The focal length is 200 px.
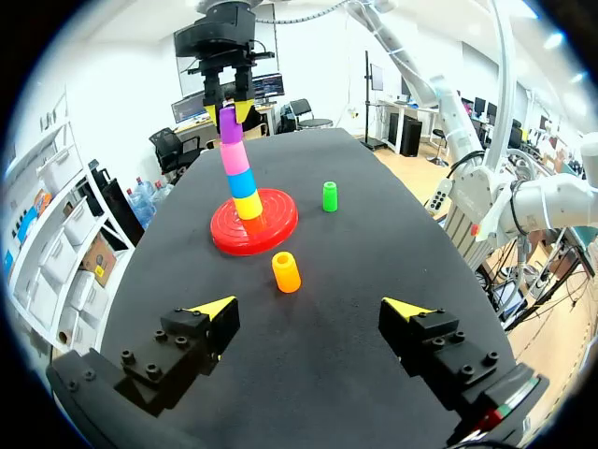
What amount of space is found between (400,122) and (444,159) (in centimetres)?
99.8

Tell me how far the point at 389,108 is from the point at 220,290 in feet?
11.367

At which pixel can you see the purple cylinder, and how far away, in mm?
[230, 126], 240 mm

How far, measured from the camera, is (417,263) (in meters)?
0.269

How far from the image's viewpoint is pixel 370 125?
2.997 m

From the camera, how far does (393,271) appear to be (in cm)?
26.4

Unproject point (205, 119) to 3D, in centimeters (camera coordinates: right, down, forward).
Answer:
(-144.2, -152.8, 217.1)

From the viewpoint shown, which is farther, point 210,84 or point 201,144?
point 201,144

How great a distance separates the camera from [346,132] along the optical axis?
0.796 meters

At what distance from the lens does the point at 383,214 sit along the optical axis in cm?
36.1

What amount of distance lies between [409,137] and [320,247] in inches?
109.84

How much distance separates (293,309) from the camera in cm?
23.7

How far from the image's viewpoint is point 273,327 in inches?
8.58

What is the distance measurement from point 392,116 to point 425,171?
1.059 m

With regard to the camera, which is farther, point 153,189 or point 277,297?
point 153,189

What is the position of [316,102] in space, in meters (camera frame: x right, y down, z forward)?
(0.134, -2.106, 2.807)

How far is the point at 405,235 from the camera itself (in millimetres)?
316

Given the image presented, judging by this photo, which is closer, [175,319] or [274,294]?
[175,319]
